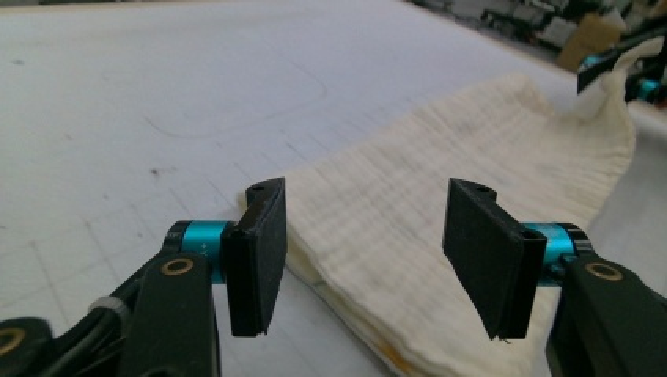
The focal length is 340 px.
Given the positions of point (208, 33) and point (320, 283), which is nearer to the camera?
point (320, 283)

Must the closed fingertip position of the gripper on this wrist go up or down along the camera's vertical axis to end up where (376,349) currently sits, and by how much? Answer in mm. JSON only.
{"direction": "down", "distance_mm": 58}

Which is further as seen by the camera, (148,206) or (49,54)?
(49,54)

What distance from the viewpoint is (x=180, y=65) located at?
0.277m

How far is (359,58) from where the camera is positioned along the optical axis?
355mm

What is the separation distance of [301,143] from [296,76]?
0.099 metres

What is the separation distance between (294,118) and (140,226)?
131 mm

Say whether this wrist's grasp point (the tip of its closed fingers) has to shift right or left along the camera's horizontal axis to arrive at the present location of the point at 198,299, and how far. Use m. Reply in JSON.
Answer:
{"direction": "left", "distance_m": 0.032}

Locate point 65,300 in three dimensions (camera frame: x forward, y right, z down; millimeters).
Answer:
(130, -103, 43)

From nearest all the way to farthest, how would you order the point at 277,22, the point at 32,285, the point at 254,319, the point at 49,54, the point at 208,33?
the point at 254,319, the point at 32,285, the point at 49,54, the point at 208,33, the point at 277,22

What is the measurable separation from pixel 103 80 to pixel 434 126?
9.86 inches

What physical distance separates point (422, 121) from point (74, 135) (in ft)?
0.785

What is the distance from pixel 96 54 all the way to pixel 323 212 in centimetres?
23.0

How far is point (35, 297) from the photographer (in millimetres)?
129

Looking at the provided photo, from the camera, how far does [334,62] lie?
0.339 m

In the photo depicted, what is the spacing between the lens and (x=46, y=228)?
0.151 m

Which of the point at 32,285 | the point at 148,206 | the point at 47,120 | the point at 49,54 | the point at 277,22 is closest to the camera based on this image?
the point at 32,285

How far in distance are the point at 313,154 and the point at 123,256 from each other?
0.122m

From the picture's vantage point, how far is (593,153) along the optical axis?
0.278 m

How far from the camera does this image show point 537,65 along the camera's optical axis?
463 millimetres

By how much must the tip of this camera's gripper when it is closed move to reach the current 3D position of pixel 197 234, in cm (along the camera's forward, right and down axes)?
(-3.7, -4.0, 0.3)

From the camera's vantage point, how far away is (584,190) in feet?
0.792

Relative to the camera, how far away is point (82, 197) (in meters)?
0.166

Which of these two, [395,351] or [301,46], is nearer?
[395,351]

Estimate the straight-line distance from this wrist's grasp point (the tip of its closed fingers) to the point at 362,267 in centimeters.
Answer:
6.2

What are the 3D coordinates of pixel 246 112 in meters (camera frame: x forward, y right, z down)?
(0.245, -0.063, -0.055)

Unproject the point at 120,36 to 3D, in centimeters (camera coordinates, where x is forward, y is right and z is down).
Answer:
(29.5, -18.6, -13.2)
